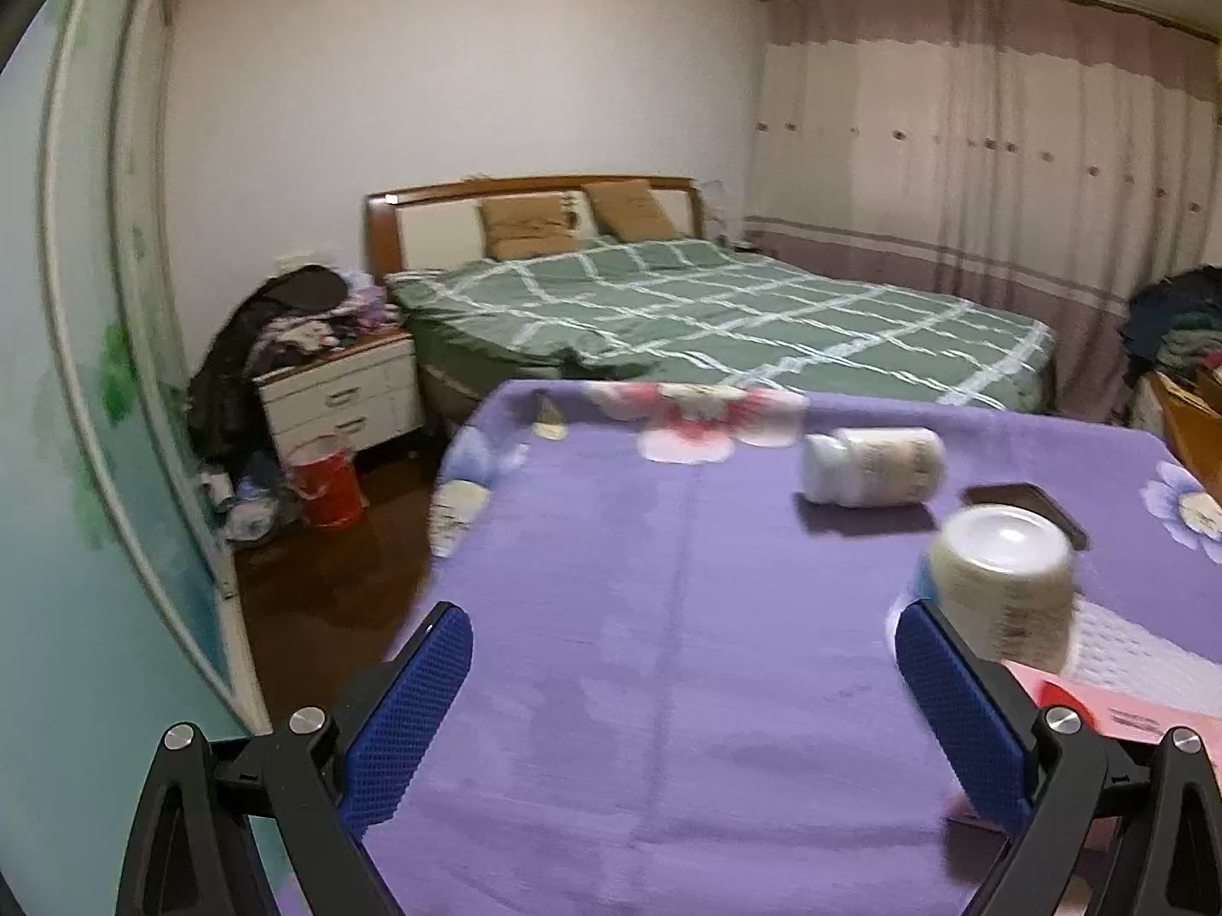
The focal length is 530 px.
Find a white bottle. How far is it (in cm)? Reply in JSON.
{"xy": [854, 467], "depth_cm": 29.0}
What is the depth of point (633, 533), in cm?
28.7
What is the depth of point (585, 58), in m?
2.05
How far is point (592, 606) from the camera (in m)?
0.24
